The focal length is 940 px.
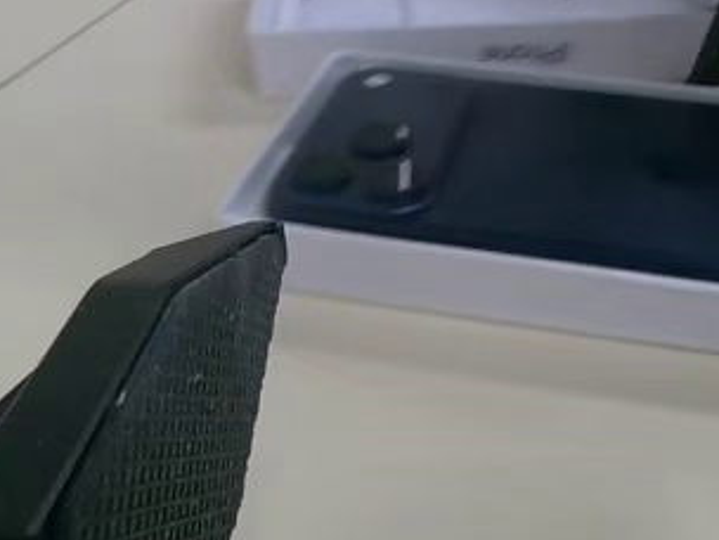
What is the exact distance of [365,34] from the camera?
0.973 ft

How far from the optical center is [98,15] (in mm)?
367

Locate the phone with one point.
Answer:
(583,169)

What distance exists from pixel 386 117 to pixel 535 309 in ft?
0.237

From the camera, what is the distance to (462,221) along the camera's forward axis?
0.721 feet

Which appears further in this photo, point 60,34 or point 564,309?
point 60,34

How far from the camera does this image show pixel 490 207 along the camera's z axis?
22.3 cm

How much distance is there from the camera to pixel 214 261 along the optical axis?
88 mm

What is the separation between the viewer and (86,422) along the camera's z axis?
67 mm

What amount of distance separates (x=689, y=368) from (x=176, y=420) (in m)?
0.156

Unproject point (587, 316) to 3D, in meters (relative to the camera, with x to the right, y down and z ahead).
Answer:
(0.053, 0.011, 0.212)

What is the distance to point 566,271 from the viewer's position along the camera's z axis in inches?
8.11

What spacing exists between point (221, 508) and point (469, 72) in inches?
8.09

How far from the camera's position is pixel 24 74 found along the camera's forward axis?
33.2 cm

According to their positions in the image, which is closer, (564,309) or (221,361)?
(221,361)

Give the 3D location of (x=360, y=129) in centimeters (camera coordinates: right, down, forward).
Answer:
(0.1, -3.7, 24.5)

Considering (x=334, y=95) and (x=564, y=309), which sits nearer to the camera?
(x=564, y=309)

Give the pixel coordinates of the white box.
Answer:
(559,294)

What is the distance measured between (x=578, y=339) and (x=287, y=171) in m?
0.083
